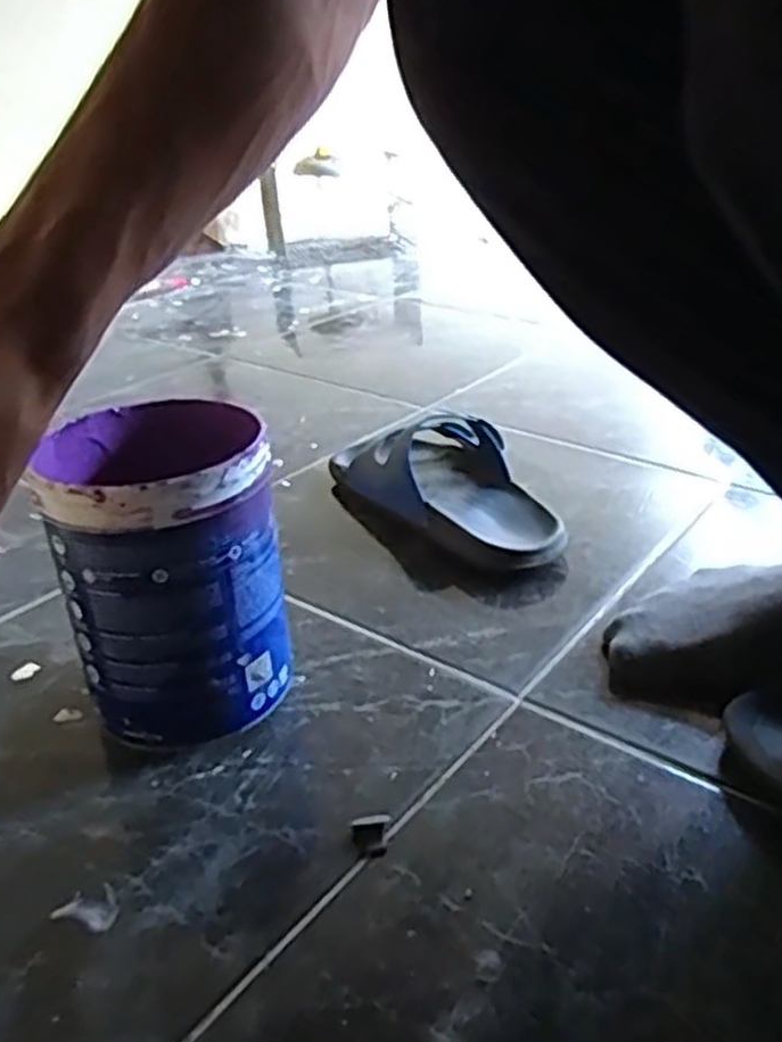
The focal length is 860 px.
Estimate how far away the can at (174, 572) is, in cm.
43.7
